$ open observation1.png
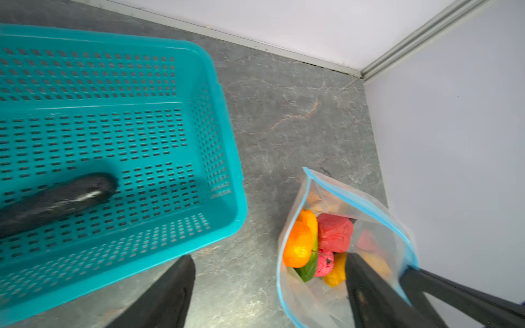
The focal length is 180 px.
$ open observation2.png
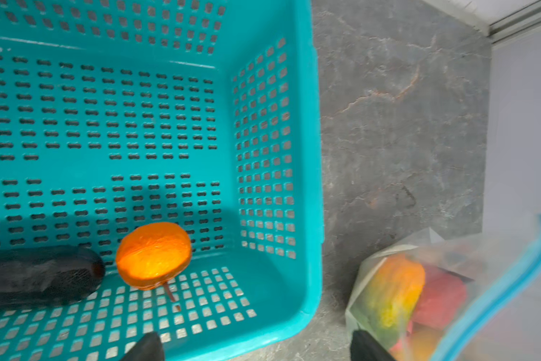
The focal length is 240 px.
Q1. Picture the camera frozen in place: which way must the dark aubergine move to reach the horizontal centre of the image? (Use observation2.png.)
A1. right

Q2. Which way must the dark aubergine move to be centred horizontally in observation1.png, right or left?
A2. right

